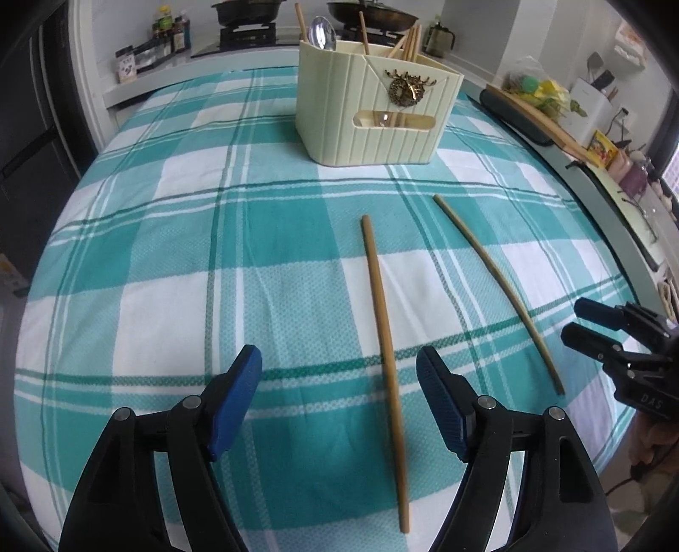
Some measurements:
the surface at <537, 305> ↔ the surface at <509, 239> distance: 78 mm
the surface at <400, 88> range from camera: 186 mm
depth of the surface at <537, 305>: 192 mm
the surface at <360, 460> depth from viewpoint: 121 mm
distance camera to the surface at <388, 494>: 109 mm
Euclidean the surface at <360, 460>–the surface at <400, 88>: 285 mm
